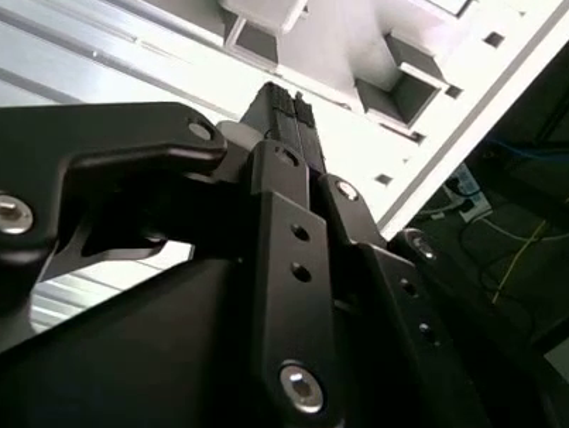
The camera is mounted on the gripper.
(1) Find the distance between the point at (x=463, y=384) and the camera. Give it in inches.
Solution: 3.5 inches
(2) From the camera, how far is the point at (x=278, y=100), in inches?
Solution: 6.6 inches
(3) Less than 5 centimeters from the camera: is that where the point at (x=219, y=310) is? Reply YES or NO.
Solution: NO
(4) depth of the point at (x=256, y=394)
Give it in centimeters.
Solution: 6.7 centimeters
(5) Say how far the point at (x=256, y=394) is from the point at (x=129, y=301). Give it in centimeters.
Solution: 2.3 centimeters
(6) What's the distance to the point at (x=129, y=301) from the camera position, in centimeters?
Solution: 7.7 centimeters
